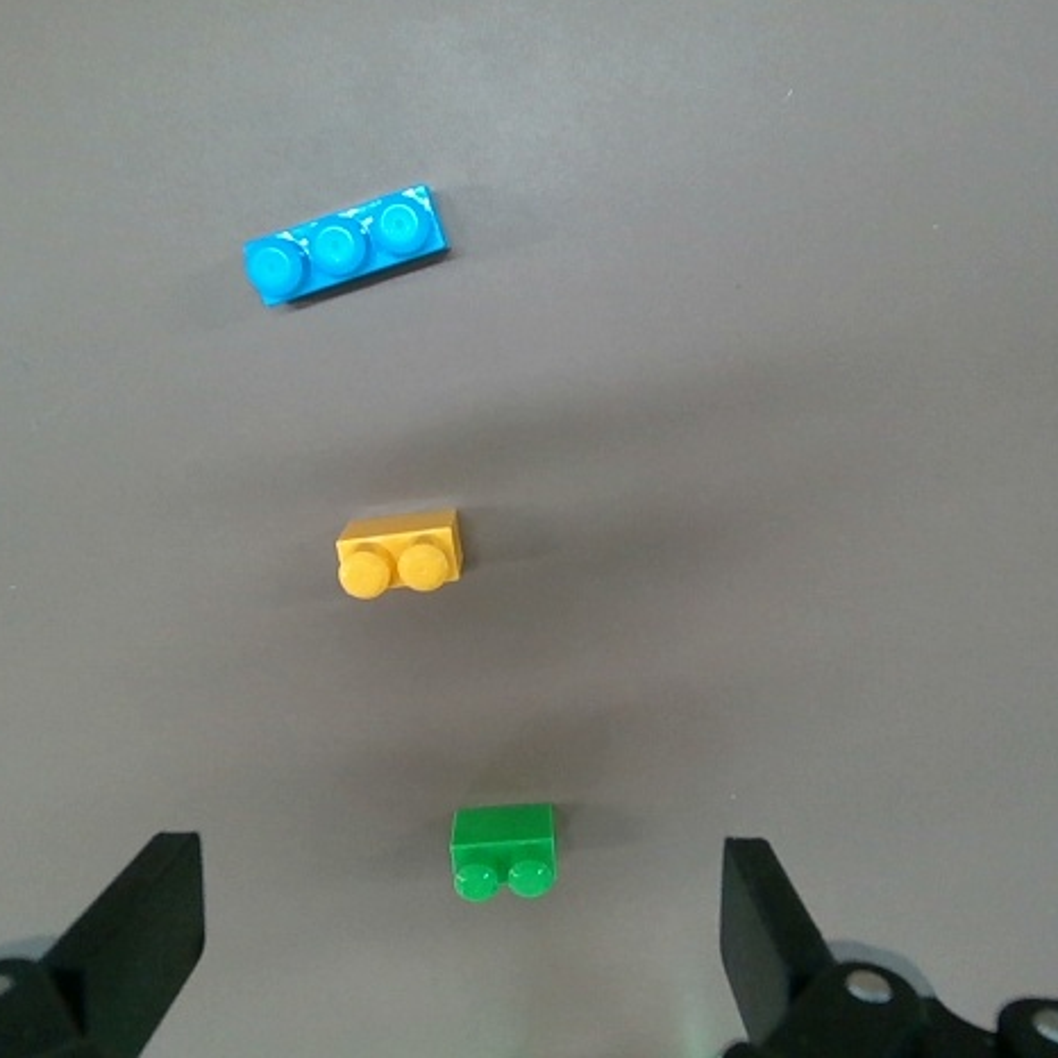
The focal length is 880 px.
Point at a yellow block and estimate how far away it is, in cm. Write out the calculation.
Pixel: (412, 548)
Edge pixels: (339, 562), (459, 547)
Size in pixels = √((459 - 339)² + (562 - 547)²) = 121 px
True size ≈ 6.3 cm
Distance = focal length · true size / size in pixels = 880 · 6.3 / 121 = 45.8 cm
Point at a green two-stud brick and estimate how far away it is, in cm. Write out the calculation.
Pixel: (502, 843)
Edge pixels: (450, 855), (555, 850)
Size in pixels = √((555 - 450)² + (855 - 850)²) = 105 px
True size ≈ 6.3 cm
Distance = focal length · true size / size in pixels = 880 · 6.3 / 105 = 52.8 cm
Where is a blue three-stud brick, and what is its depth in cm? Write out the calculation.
Pixel: (391, 230)
Edge pixels: (251, 278), (437, 216)
Size in pixels = √((437 - 251)² + (278 - 216)²) = 196 px
True size ≈ 9.3 cm
Distance = focal length · true size / size in pixels = 880 · 9.3 / 196 = 41.8 cm
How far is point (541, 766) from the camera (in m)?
0.555
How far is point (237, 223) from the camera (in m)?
0.455
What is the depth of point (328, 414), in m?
0.486
